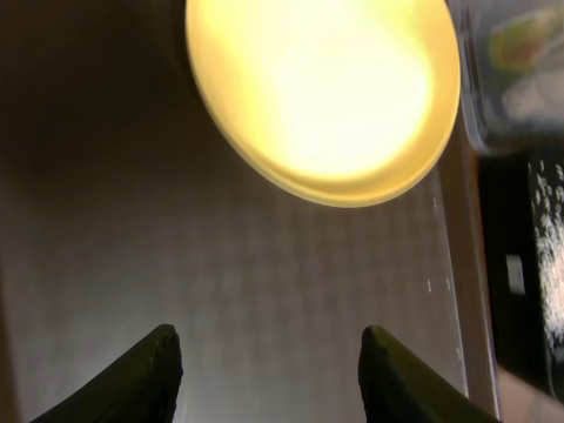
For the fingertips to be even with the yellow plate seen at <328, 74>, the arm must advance 181 mm.
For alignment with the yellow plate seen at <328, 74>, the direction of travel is right.
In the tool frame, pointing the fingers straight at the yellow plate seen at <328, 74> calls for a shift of 40 mm right and 44 mm up.
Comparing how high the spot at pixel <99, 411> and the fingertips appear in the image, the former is lower.
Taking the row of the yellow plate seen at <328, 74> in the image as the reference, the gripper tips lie below it.
